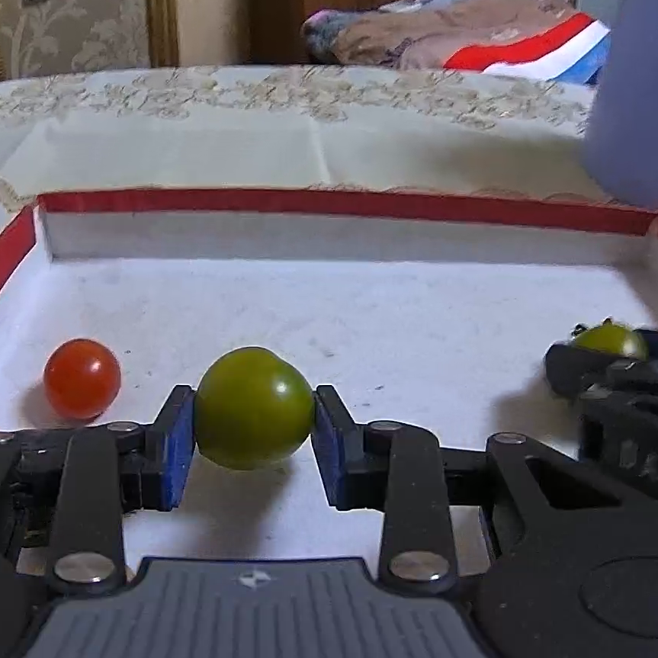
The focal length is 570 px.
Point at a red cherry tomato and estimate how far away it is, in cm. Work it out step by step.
Position in the image: (82, 376)
Endpoints: (53, 352), (108, 407)
Size in pixels = √((108 − 53)² + (407 − 352)²) = 78 px
True size ≈ 2.6 cm
Distance from the camera = focal length × true size / size in pixels = 570 × 2.6 / 78 = 19.0 cm
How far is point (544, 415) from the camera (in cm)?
18.4
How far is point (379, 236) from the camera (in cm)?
25.4
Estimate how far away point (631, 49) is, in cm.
29.8
